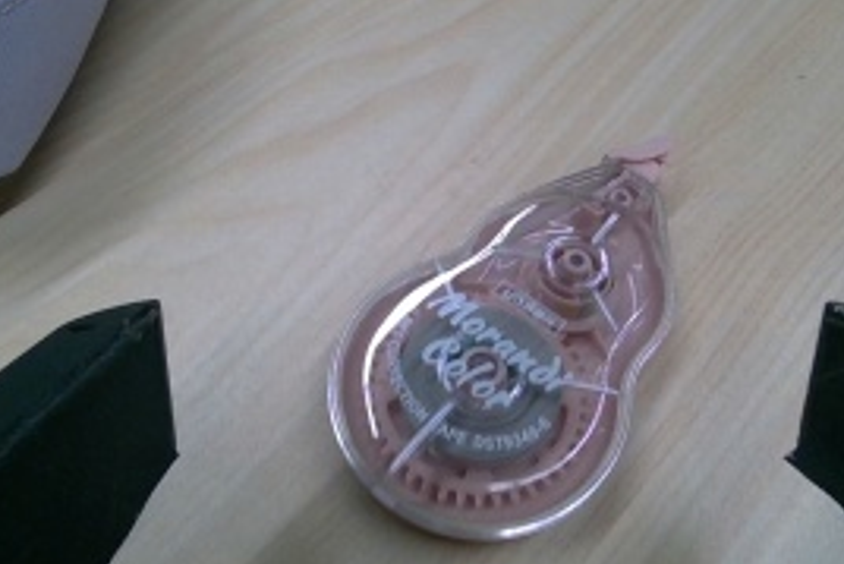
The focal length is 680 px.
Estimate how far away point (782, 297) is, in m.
0.141
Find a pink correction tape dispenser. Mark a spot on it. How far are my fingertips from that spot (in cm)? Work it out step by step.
Where the fingertips would meet: pixel (490, 332), depth ≈ 11.2 cm
Pink correction tape dispenser: pixel (496, 348), depth ≈ 11.6 cm
Forward = object depth - fingertip depth = 11.6 - 11.2 = 0.4 cm
Right of the fingertips ≈ 0.1 cm
Down from the fingertips ≈ 0.3 cm
Total distance = √(forward² + right² + down²) = √(0.4² + 0.1² + 0.3²) = 0.5 cm
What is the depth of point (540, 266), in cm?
12.8
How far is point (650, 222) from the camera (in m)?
0.135
